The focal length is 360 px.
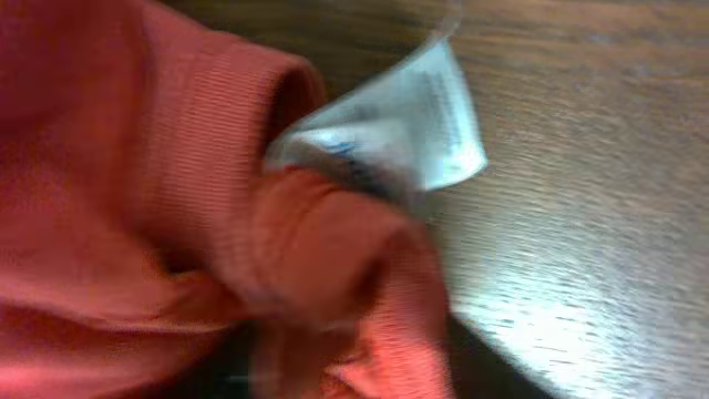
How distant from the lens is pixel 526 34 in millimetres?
80

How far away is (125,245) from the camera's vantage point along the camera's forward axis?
85 millimetres

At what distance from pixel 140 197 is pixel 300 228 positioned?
0.041 metres

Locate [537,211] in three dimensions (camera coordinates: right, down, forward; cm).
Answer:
(4.7, 0.3, 8.9)

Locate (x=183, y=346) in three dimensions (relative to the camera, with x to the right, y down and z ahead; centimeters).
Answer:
(-4.1, 3.6, 8.7)

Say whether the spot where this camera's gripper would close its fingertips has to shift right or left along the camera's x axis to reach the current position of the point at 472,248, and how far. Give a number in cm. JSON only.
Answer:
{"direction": "right", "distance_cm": 3.2}

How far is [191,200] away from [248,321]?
31mm

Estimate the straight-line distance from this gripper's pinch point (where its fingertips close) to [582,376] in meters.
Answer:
0.067

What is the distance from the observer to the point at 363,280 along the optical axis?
7.8 cm

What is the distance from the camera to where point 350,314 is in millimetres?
80

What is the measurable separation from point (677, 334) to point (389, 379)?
0.078 m

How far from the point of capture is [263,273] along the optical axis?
3.20 inches

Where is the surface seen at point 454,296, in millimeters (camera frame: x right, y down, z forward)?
(28, 27, 98)

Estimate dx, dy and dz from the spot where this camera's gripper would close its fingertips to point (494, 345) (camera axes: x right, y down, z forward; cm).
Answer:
(4.0, 0.6, 0.5)

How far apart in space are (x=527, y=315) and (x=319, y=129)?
74 mm

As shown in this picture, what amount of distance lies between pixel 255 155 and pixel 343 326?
0.142 ft

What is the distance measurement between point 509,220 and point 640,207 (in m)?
0.031

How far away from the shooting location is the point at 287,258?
0.080 m

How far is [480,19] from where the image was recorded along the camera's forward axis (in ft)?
0.262

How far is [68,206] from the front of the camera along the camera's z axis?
8.3cm

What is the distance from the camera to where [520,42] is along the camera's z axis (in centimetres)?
8.0
